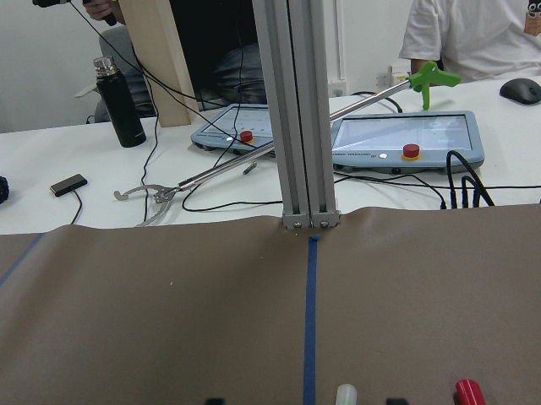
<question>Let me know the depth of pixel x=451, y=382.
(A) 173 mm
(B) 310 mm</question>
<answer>B</answer>
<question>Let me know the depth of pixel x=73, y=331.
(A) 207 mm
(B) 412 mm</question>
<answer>B</answer>
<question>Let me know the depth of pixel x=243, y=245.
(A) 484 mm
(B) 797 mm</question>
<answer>A</answer>
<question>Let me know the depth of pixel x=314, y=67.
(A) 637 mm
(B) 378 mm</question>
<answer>B</answer>
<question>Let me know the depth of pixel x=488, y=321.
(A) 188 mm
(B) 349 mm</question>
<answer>B</answer>
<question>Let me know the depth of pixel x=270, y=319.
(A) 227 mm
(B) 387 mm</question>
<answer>B</answer>
